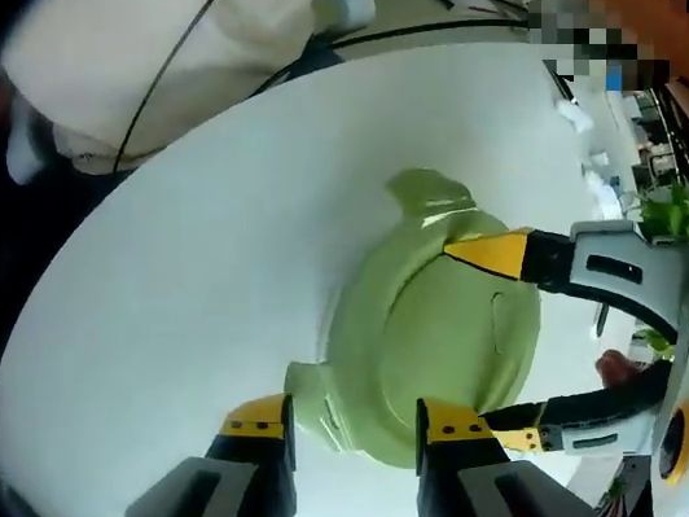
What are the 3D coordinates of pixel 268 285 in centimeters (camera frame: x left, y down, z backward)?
(5.0, 1.8, -17.7)

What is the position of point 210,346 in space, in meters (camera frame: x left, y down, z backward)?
(0.090, 0.057, -0.160)

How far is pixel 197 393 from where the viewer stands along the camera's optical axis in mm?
153

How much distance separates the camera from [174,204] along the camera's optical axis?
155mm

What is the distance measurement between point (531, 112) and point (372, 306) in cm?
44.6

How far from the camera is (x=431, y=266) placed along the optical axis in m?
0.138

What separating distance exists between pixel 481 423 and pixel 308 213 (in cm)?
16.2

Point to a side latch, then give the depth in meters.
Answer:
(308,391), 0.113 meters

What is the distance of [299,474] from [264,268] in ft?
0.557

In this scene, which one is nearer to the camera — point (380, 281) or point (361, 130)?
point (380, 281)

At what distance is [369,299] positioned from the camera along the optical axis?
0.119 metres

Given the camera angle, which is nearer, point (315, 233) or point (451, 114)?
point (315, 233)

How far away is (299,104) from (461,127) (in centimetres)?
17.3

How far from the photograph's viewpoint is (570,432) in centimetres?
8.4

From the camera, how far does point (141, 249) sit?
146mm

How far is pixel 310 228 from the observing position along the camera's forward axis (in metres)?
0.190

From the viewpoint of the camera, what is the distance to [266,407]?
0.301 feet

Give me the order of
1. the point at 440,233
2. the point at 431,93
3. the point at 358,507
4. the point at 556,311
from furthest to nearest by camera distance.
the point at 556,311, the point at 431,93, the point at 358,507, the point at 440,233
